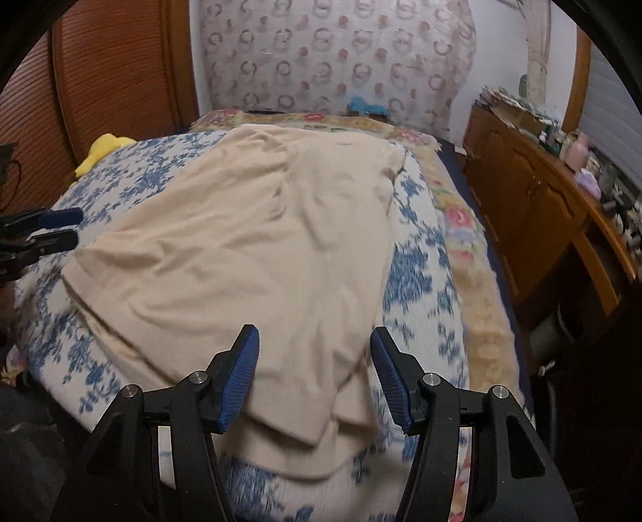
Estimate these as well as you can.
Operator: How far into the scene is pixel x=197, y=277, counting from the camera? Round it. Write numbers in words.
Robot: Sixteen centimetres.
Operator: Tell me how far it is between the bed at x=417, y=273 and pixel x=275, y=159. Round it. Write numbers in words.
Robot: Nineteen centimetres.
